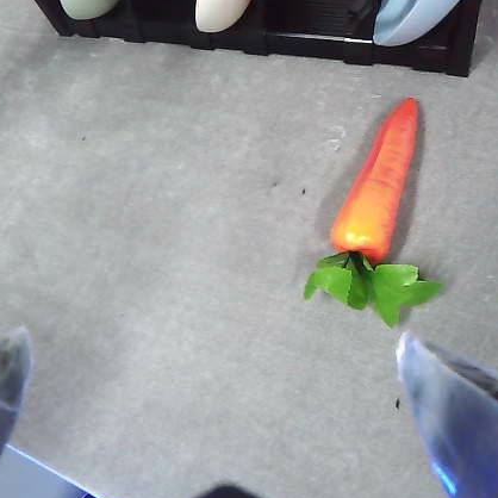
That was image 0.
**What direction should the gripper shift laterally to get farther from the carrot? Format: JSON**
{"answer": "left"}

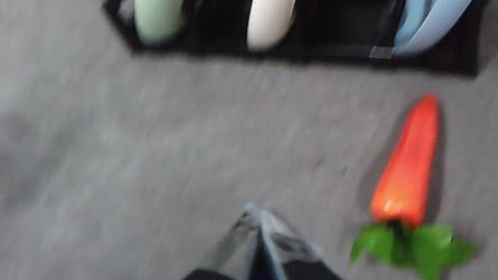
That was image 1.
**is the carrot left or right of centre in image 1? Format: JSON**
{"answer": "right"}

